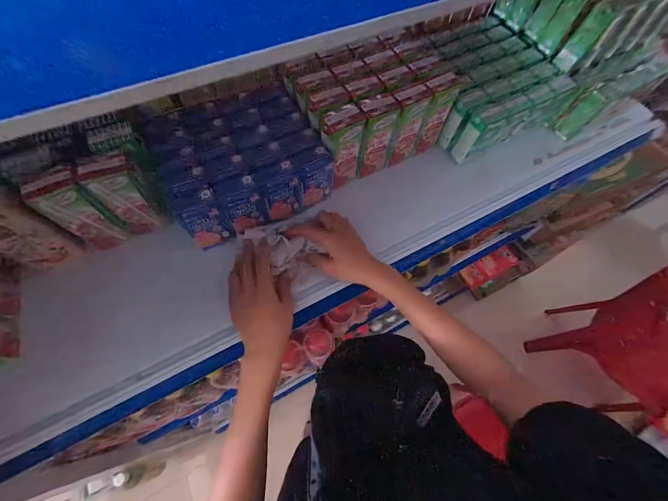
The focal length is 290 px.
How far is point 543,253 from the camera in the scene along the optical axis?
1.009m

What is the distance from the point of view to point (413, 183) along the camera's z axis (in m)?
0.588

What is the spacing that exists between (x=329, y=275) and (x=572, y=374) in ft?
4.766

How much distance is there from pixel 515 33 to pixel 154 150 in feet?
2.074

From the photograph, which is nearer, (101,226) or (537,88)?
(101,226)

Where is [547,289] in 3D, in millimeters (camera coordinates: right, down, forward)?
(852, 155, 1142)

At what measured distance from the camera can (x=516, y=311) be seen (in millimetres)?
1308

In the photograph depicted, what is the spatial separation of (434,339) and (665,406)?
1475mm

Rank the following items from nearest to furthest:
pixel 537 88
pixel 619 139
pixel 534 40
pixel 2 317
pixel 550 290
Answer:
1. pixel 2 317
2. pixel 537 88
3. pixel 534 40
4. pixel 619 139
5. pixel 550 290

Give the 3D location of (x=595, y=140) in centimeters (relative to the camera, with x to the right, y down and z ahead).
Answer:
(50.4, -21.1, 55.3)

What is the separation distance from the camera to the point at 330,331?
0.575m

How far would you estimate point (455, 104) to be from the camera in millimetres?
433

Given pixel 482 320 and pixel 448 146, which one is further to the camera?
pixel 482 320

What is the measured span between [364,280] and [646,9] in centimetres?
57.0

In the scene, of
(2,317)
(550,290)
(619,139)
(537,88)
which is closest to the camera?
(2,317)

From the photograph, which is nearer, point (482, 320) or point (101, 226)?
point (101, 226)

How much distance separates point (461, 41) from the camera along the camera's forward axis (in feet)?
1.668

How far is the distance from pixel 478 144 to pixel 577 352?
126.1cm

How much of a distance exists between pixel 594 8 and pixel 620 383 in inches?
53.31

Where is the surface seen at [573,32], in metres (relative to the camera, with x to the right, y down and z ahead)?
(0.373, -0.339, 0.446)

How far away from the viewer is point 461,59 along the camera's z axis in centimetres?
47.9

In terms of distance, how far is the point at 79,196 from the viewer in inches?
12.84

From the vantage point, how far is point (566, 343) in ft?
4.012
